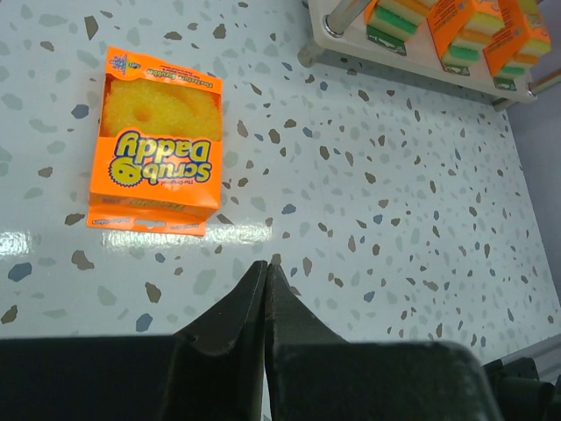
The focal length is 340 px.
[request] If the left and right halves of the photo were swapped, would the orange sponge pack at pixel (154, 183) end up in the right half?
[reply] Yes
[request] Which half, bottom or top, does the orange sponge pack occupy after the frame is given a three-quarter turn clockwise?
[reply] Bottom
